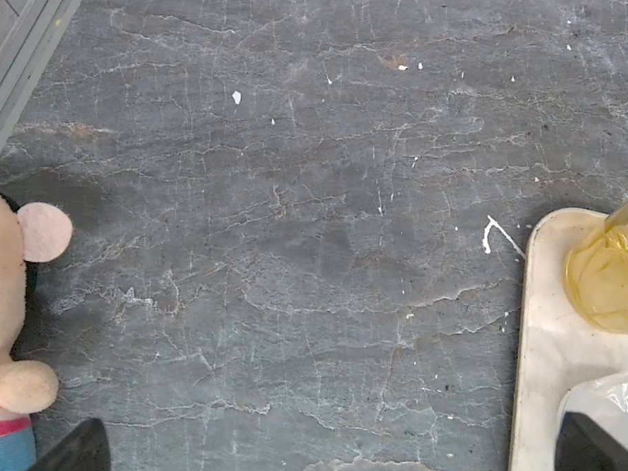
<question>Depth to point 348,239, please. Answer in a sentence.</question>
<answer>The camera is separated from point 348,239 by 12.3 inches.</answer>
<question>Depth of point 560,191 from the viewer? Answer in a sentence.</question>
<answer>The distance between the lens and point 560,191 is 12.5 inches.</answer>
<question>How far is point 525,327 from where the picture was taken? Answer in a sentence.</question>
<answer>The camera sees point 525,327 at a depth of 11.4 inches.</answer>
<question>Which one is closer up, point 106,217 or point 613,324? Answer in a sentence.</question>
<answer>Weighing point 106,217 against point 613,324 for camera distance, the nearer is point 613,324.</answer>
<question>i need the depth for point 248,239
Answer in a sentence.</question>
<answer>The depth of point 248,239 is 12.3 inches.</answer>
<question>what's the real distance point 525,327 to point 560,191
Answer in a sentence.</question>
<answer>A string stretched from point 525,327 to point 560,191 would measure 3.8 inches.</answer>
